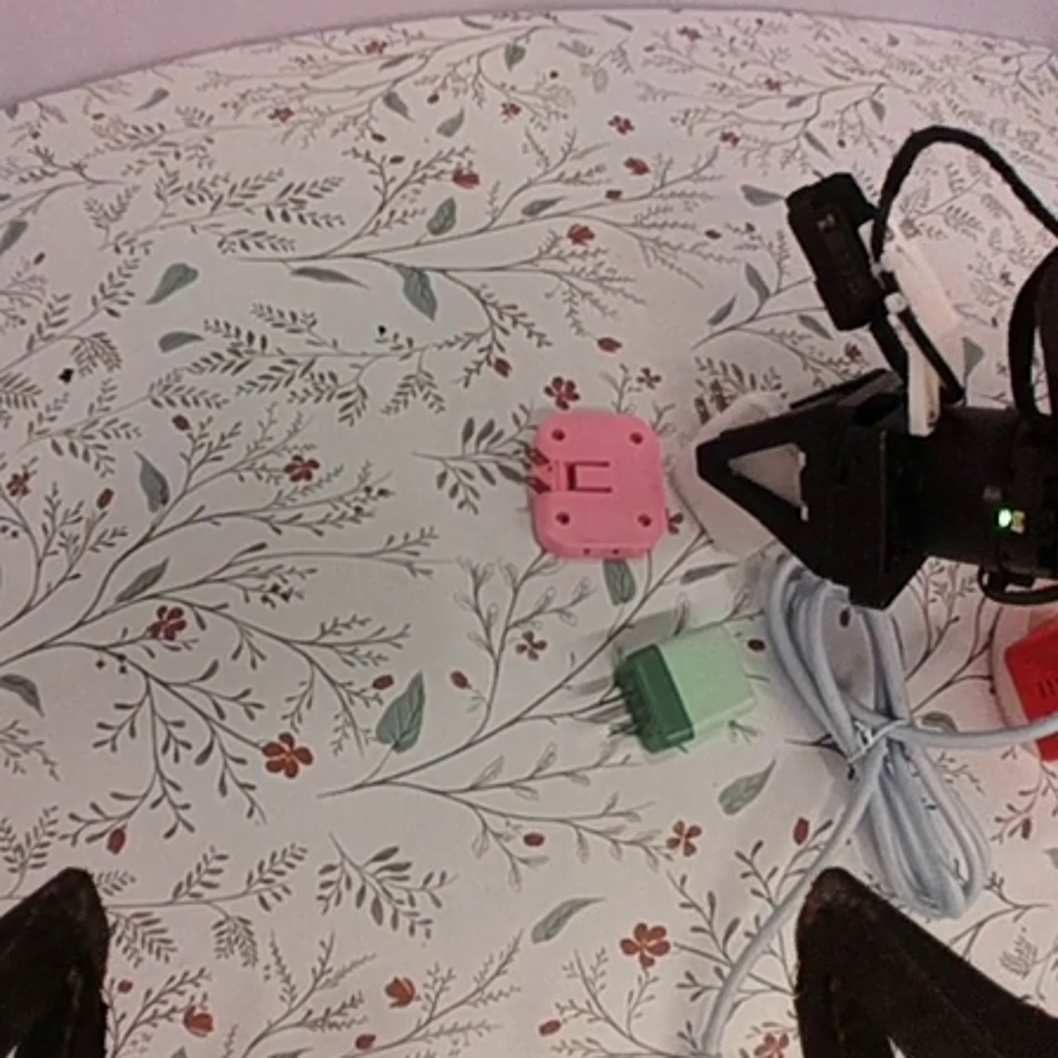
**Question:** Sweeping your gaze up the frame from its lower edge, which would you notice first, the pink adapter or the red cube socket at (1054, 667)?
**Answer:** The red cube socket.

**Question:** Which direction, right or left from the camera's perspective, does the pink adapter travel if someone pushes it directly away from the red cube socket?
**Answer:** Left.

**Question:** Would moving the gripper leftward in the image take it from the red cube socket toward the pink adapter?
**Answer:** Yes.

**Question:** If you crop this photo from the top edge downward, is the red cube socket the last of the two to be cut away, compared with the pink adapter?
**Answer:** Yes.

